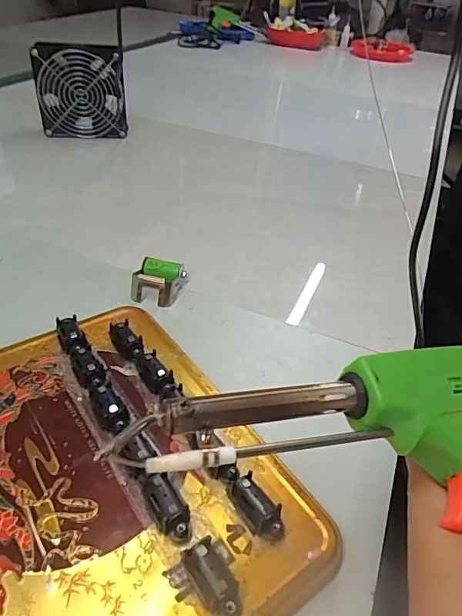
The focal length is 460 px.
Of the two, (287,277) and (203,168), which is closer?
(287,277)

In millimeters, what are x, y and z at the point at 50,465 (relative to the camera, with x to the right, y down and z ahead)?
(-101, 88, 256)

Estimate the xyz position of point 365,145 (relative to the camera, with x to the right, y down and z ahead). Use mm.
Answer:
(358, -432, 1217)

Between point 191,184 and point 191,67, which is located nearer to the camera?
point 191,184

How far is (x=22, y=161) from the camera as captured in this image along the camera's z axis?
0.602 m

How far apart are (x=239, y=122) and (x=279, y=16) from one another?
0.565 m

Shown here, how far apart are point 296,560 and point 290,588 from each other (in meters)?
0.013

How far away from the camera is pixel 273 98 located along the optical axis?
3.639ft

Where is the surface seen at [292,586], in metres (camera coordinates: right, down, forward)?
(0.029, 0.133, 0.219)

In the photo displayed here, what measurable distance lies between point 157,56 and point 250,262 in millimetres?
902

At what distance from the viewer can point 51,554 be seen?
0.722ft

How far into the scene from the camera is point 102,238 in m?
0.476

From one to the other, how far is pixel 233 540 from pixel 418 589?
0.096 metres

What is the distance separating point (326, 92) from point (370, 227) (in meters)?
0.687

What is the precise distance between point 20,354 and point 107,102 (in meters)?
0.492

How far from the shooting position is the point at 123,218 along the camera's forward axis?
519mm

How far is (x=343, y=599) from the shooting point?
0.751ft

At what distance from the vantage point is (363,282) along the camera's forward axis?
445 millimetres

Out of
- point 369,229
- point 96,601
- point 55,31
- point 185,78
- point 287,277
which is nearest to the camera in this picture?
point 96,601

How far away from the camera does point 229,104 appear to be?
113.8 cm

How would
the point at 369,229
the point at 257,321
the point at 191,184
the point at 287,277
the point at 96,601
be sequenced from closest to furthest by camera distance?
1. the point at 96,601
2. the point at 257,321
3. the point at 287,277
4. the point at 369,229
5. the point at 191,184

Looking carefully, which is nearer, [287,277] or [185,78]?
[287,277]

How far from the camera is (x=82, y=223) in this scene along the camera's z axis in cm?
49.4
